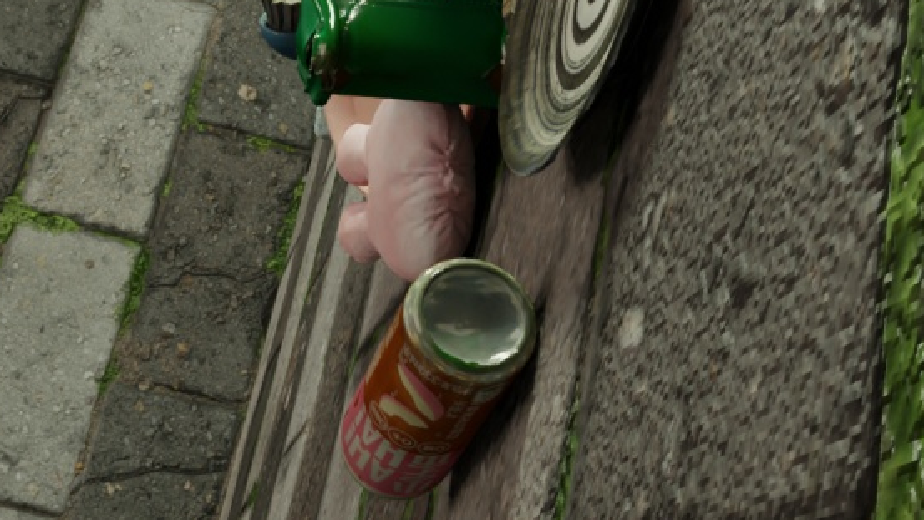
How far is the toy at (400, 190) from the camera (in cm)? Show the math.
Endpoints: (406, 100), (406, 282)
Real size ≈ 10.9 cm
Size in the image = 282 - 100 = 182 px
Focal length ≈ 1530 px
Depth = focal length × real size / size in the image = 1530 × 10.9 / 182 = 91.6 cm
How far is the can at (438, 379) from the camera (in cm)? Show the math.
Endpoints: (498, 266), (378, 494)
Real size ≈ 11.5 cm
Size in the image = √((498 - 378)² + (494 - 266)²) = 258 px
Depth = focal length × real size / size in the image = 1530 × 11.5 / 258 = 68.2 cm
